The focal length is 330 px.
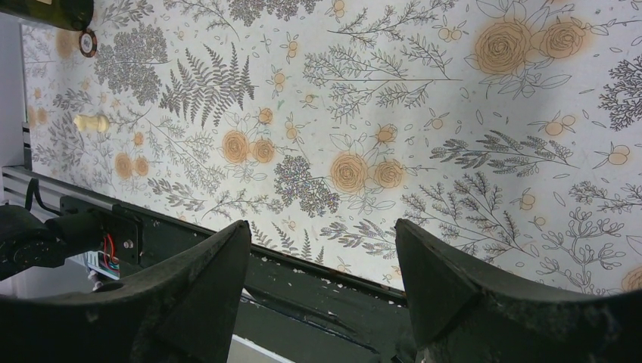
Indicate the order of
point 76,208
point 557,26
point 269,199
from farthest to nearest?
point 76,208, point 269,199, point 557,26

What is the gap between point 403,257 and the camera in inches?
5.30

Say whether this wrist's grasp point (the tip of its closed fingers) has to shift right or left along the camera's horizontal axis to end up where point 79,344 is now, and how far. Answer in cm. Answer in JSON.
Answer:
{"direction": "left", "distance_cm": 3.8}

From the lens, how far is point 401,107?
306 mm

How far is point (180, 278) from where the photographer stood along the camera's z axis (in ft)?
0.267

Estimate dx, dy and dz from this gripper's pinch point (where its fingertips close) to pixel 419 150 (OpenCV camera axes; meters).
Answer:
(0.090, -0.050, 0.155)

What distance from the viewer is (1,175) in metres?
0.649

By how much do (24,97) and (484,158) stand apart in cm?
78.6

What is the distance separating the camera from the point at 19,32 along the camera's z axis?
59.2 centimetres

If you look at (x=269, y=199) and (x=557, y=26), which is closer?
(x=557, y=26)

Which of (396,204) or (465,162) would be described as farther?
(396,204)

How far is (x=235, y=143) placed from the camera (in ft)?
1.287

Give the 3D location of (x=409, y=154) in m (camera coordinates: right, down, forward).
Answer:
(0.081, -0.029, 0.308)

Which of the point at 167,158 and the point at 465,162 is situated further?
the point at 167,158

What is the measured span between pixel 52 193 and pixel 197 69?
1.321 feet

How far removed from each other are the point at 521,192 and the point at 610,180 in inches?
2.36

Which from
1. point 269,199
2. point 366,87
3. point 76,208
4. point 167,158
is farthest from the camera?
point 76,208

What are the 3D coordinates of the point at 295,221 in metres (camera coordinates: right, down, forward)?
(-0.032, 0.042, 0.372)

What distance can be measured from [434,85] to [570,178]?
132 mm

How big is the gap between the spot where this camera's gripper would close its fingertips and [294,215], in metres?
0.224

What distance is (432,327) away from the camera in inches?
3.87

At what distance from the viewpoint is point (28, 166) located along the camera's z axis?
0.625 metres

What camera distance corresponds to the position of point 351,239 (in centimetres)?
34.6

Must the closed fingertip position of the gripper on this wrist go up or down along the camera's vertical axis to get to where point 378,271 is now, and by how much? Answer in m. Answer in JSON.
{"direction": "down", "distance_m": 0.071}

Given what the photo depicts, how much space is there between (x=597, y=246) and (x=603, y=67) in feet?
0.452

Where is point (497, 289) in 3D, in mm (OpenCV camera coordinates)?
(37, 22, 69)

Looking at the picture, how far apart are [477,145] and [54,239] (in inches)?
20.95
